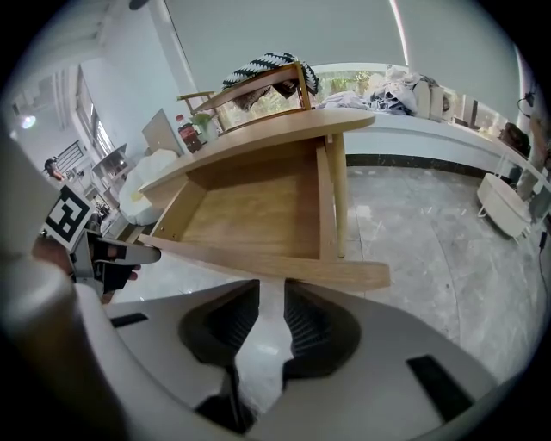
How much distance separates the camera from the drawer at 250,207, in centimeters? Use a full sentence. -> From the lens, the drawer at 250,207 is about 26.9cm away.
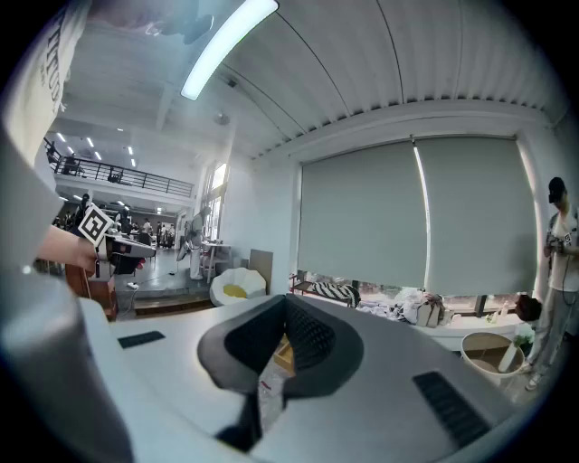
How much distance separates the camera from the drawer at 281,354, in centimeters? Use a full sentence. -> From the lens, the drawer at 281,354 is about 83.2cm away.
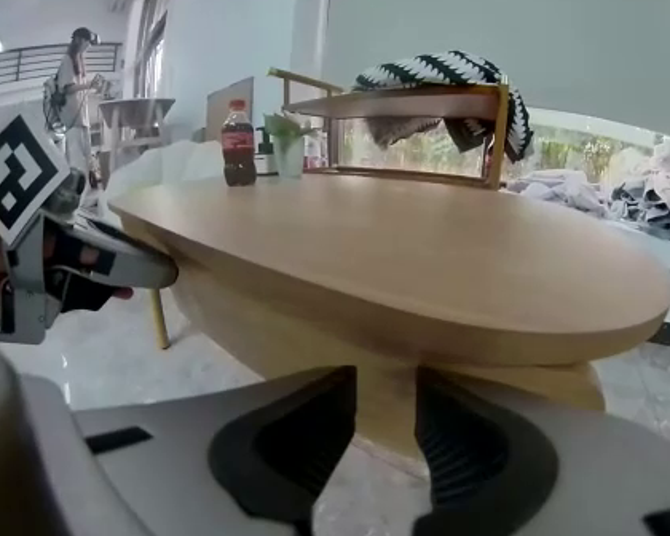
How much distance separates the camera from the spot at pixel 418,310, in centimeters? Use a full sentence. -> From the lens, the spot at pixel 418,310 is about 8.1cm away.
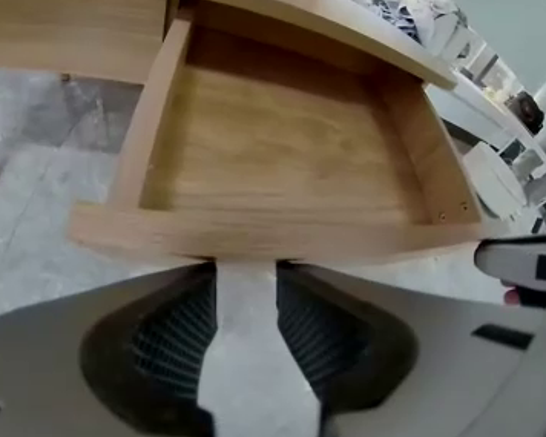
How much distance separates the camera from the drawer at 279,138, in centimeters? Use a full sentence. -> From the lens, the drawer at 279,138 is about 22.9cm away.
